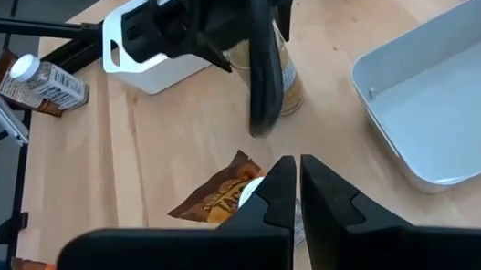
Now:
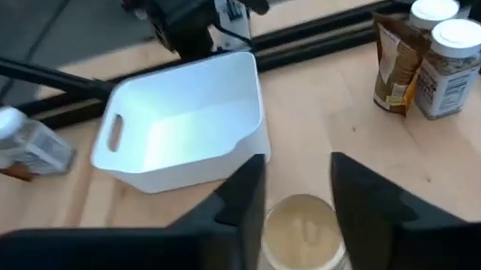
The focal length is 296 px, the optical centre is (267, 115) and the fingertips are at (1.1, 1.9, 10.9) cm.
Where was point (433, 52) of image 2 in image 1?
out of view
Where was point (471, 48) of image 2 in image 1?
out of view
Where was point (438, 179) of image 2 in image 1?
[361, 19]
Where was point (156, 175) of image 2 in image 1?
[154, 72]
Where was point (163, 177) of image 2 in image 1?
[159, 74]
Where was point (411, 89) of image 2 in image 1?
out of view
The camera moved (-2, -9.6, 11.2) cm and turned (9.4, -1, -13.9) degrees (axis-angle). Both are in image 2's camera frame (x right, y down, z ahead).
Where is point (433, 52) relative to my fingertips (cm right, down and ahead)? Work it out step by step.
Same point in image 1: out of view, so can't triangulate
Depth by eye ≈ 28.6 cm
Right of the camera ≈ 16.2 cm
Down from the camera ≈ -6.1 cm
From the fingertips = (right, down, depth) - fingertips = (16.2, -6.1, 28.6) - (1.1, 1.9, 10.9) = (15.1, -8.0, 17.7) cm
Is that point where the fingertips would close? no
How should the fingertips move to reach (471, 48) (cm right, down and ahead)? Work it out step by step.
Same point in image 1: out of view, so can't triangulate
Depth by eye ≈ 26.9 cm
Right of the camera ≈ 18.7 cm
Down from the camera ≈ -6.1 cm
From the fingertips = (right, down, depth) - fingertips = (18.7, -6.1, 26.9) - (1.1, 1.9, 10.9) = (17.6, -8.0, 16.0) cm
Is that point where the fingertips would close? no
